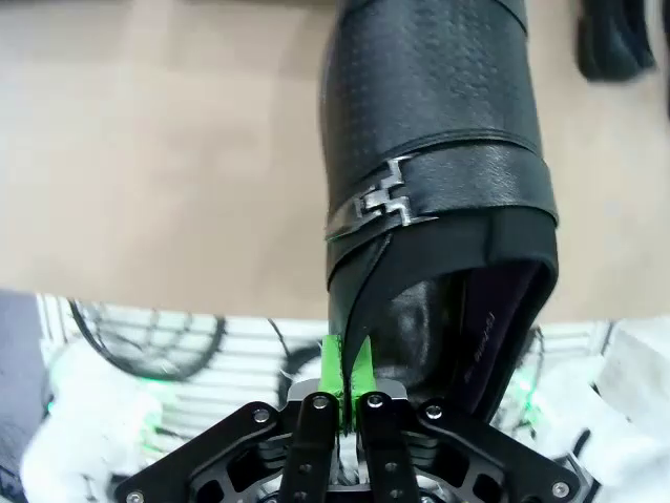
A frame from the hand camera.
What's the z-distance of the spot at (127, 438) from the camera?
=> 16.6 inches.
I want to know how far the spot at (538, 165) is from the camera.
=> 4.1 inches.
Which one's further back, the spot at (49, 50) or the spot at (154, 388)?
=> The spot at (154, 388).
